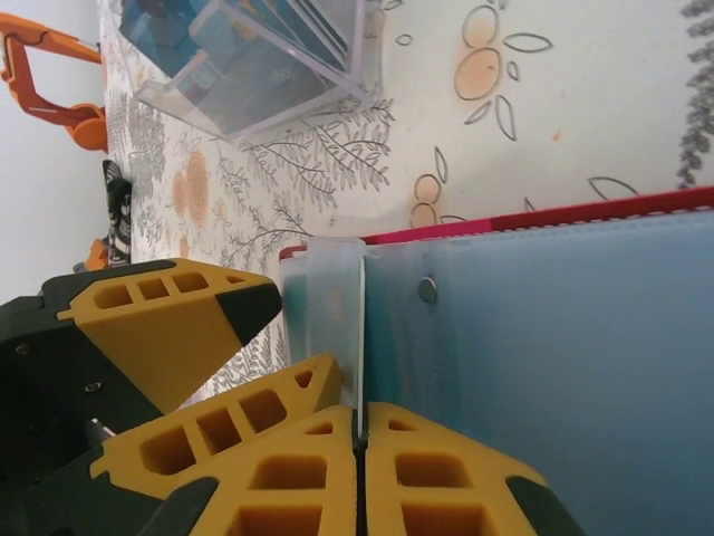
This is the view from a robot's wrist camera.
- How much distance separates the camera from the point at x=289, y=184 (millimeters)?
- About 175mm from the camera.
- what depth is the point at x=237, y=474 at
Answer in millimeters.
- Depth: 64mm.
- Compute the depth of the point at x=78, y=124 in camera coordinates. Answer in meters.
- About 0.598m from the camera.
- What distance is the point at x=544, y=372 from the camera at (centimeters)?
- Somewhere near 8.4cm.
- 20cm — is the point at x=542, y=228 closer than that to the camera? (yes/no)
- Yes.
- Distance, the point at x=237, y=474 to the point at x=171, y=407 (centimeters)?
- About 11.0cm.
